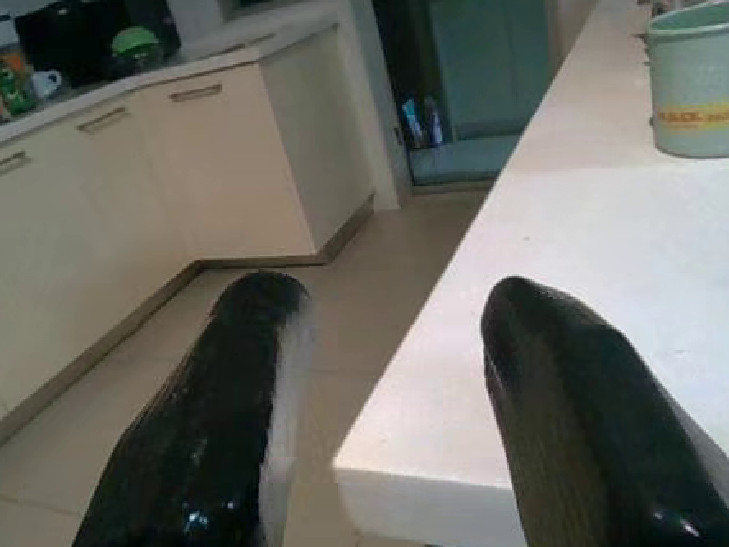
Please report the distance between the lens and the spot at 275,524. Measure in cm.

approx. 7.0 cm

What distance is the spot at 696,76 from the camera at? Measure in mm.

approx. 387 mm

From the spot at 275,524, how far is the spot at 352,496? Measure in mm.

approx. 196 mm

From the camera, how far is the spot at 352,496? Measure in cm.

approx. 25.6 cm

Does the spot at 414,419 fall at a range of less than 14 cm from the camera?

no

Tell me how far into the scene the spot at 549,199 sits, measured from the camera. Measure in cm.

approx. 41.4 cm

